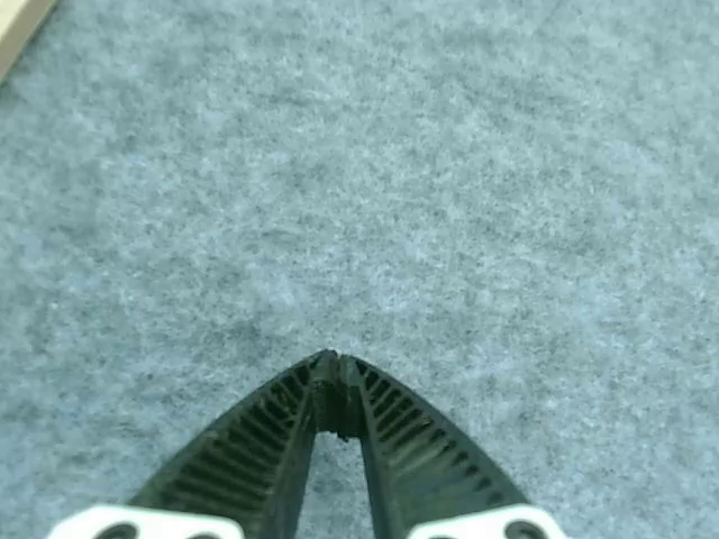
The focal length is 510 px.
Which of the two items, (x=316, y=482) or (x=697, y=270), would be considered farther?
(x=697, y=270)

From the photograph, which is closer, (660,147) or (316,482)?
(316,482)

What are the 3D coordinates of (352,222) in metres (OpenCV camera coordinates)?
(-0.006, -0.013, 0.141)

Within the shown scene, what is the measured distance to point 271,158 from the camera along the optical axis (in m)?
0.140

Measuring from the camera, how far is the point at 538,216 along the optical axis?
0.153 metres

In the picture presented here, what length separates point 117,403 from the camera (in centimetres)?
12.2

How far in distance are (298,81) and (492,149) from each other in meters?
0.061

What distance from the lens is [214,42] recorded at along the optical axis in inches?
5.62

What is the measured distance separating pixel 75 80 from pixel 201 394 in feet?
0.291

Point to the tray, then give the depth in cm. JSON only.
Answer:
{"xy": [18, 27], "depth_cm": 12.6}

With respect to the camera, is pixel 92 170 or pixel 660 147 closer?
pixel 92 170

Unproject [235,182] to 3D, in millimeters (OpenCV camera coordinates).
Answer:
(-37, -24, 137)

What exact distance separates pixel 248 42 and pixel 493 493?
0.131 m

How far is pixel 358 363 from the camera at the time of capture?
118 mm

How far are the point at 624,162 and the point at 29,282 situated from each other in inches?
6.78

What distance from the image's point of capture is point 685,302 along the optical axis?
0.518 feet

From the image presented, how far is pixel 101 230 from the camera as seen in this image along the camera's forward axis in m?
0.128

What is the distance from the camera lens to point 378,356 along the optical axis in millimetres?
136
